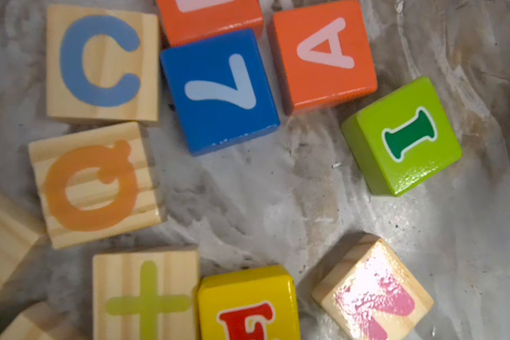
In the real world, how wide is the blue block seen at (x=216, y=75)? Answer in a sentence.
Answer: The true width of the blue block seen at (x=216, y=75) is 29 mm.
